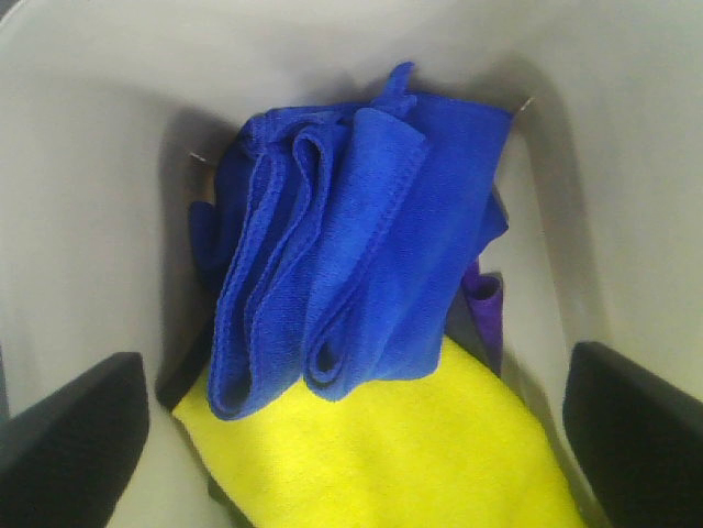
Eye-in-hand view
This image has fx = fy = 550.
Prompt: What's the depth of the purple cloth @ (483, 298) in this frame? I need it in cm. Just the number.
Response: 35.0

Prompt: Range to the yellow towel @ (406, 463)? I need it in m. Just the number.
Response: 0.302

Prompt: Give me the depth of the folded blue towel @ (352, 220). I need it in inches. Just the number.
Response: 10.1

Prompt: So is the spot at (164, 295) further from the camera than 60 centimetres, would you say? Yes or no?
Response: No.

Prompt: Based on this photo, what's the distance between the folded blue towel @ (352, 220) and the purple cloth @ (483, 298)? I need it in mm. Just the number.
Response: 134

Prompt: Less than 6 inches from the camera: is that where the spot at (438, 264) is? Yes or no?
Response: No.

